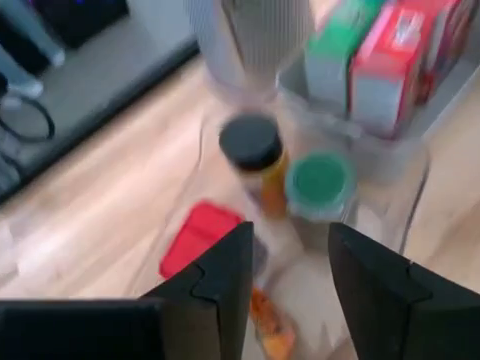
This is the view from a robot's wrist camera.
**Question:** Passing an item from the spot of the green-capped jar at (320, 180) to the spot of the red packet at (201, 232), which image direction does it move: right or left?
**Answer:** left

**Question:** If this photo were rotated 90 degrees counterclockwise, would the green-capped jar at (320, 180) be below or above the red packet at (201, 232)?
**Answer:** above

